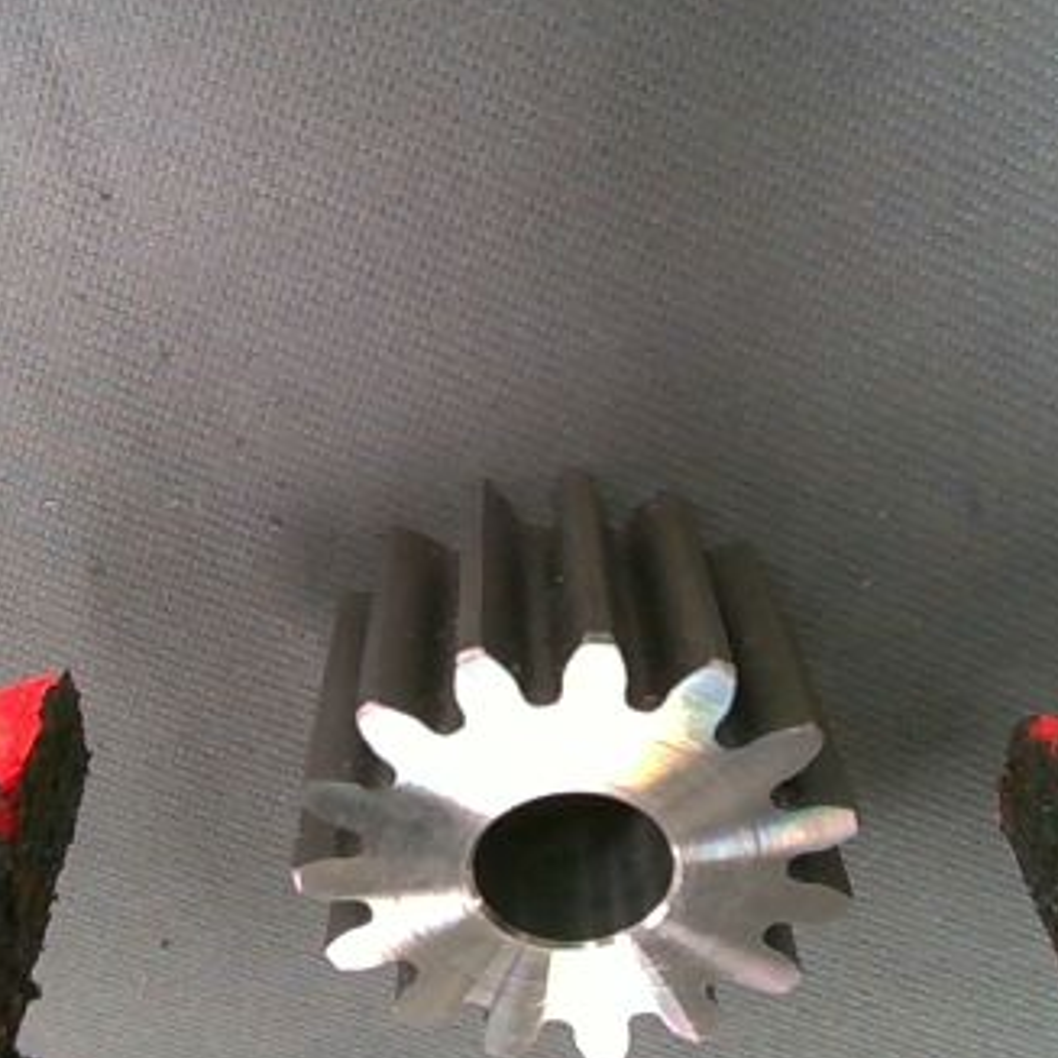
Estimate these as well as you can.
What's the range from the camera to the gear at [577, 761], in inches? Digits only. 3.5
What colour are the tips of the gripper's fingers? The tips are red on top, with dark sides.
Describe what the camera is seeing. A shiny metal gear with a round hole through its middle sits on a grey textured surface. Parts of two gripper fingers show at the left and right edges of the view.
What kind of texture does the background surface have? A fine, woven-looking texture
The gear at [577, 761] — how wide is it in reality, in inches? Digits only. 1.6
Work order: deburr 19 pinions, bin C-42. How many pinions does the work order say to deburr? 19 pinions
